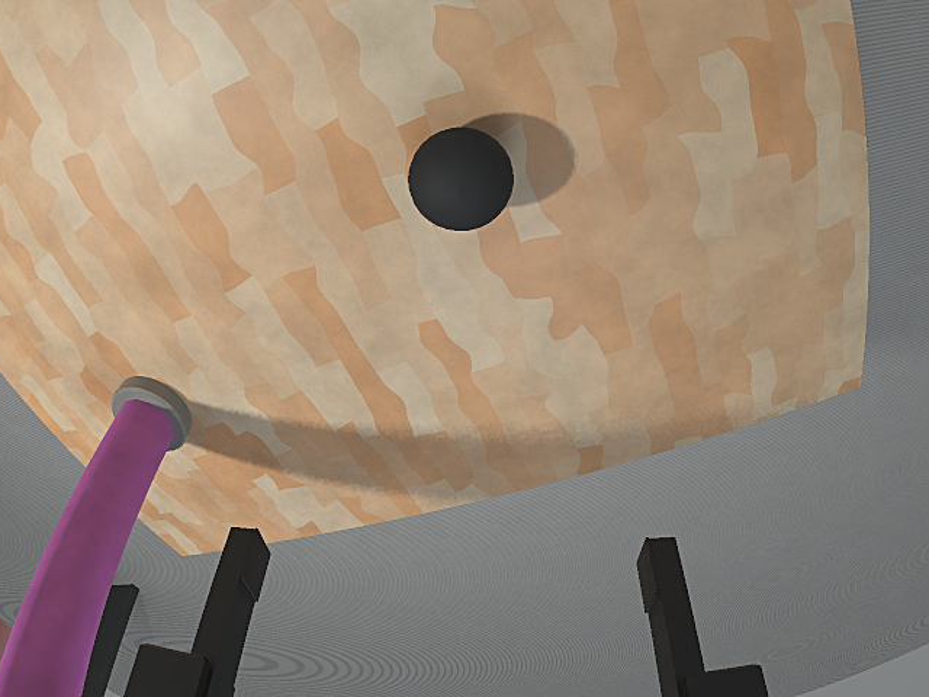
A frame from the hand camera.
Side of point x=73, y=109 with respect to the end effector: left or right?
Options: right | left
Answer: left
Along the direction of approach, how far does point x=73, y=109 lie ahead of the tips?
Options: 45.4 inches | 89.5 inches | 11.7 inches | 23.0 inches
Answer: 11.7 inches
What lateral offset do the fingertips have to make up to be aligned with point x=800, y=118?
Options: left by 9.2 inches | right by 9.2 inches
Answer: right by 9.2 inches
